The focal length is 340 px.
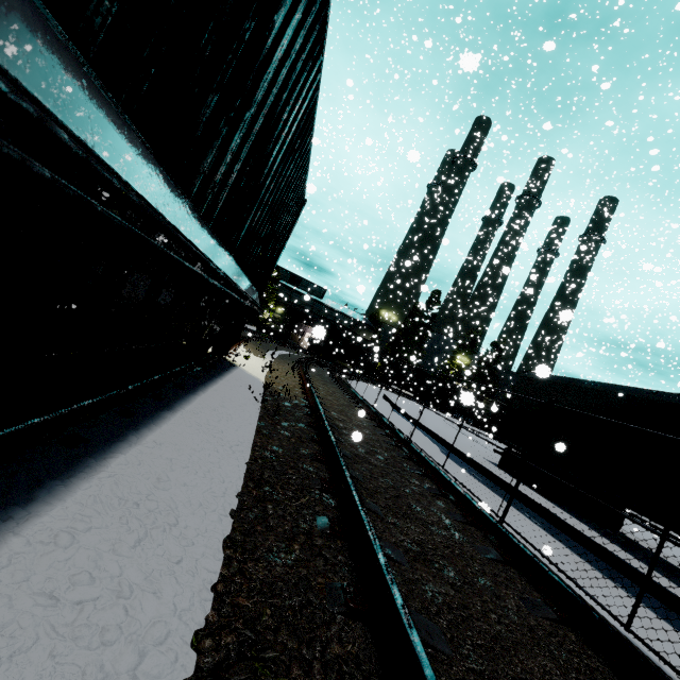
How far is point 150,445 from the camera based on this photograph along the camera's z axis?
2486mm

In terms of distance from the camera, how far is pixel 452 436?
16234 mm

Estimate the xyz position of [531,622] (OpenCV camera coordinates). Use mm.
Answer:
(1491, 2193, 2643)

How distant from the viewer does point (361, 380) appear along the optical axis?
3288cm

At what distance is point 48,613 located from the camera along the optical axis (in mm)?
1178

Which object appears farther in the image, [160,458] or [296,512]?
[296,512]

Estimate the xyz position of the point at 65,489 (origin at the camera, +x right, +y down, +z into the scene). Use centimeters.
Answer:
(-138, 75, 171)

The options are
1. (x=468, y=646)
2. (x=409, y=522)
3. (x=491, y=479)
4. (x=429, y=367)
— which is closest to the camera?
(x=468, y=646)

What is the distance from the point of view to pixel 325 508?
2893 mm

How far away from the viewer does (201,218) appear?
92.1 inches

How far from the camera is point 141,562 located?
1.57 meters

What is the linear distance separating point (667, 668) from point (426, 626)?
3217mm

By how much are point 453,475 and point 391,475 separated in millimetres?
3568

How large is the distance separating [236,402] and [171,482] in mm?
2746

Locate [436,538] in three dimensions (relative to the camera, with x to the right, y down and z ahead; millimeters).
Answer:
(963, 1984, 3404)

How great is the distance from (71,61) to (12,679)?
175 centimetres

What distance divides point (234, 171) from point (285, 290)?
51156 millimetres

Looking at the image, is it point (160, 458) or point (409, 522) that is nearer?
point (160, 458)

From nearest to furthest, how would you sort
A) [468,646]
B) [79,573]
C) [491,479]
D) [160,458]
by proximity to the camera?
[79,573]
[468,646]
[160,458]
[491,479]

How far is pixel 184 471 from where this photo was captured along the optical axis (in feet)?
8.12

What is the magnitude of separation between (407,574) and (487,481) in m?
10.1

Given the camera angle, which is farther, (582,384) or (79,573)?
(582,384)

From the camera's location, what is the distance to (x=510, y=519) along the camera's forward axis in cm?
617
